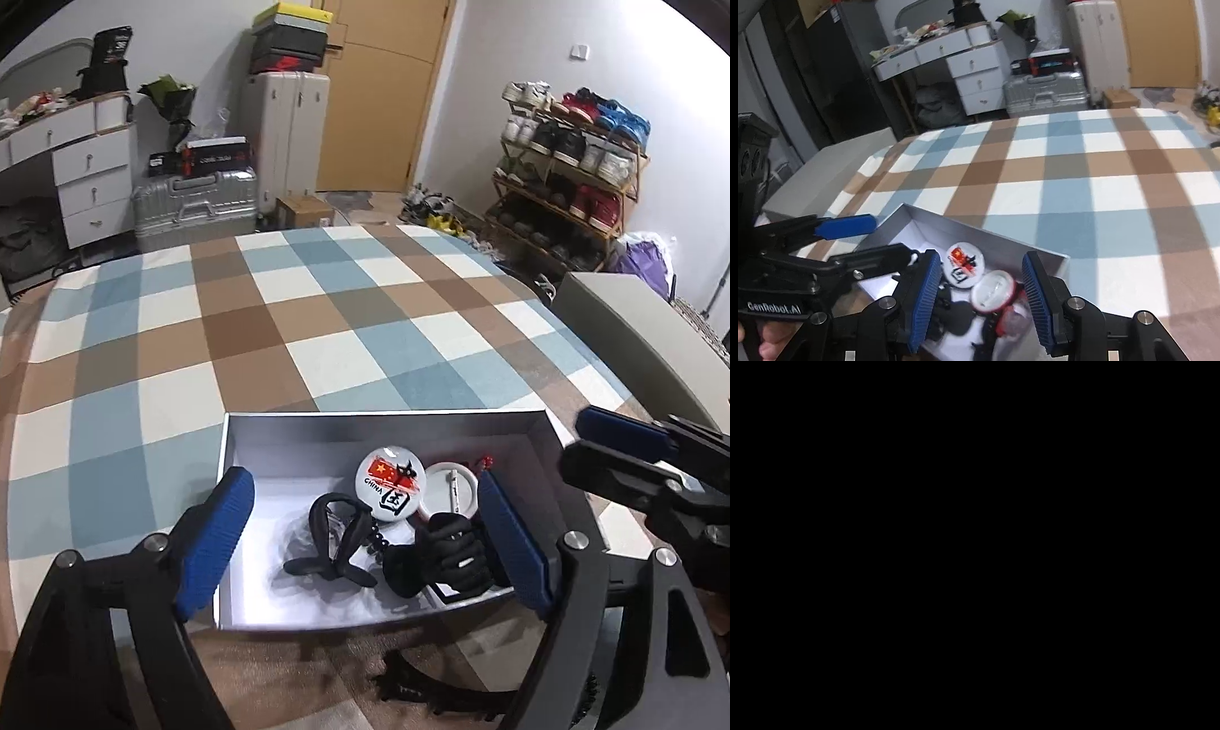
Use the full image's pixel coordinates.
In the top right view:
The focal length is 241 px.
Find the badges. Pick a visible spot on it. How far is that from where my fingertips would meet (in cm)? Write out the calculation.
Where the fingertips would meet: at (983, 261), depth: about 12.9 cm
Badges: at (966, 265), depth: about 20.9 cm
Ahead = object depth - fingertip depth = 20.9 - 12.9 = 8.0 cm
Right of the fingertips: about -1.5 cm
Down from the fingertips: about 2.7 cm
Straight-line distance = sqrt(ahead^2 + right^2 + down^2) = sqrt(8.0^2 + (-1.5)^2 + 2.7^2) = 8.6 cm
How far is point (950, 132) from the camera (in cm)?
55.5
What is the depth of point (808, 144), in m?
2.377
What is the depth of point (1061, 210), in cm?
26.4
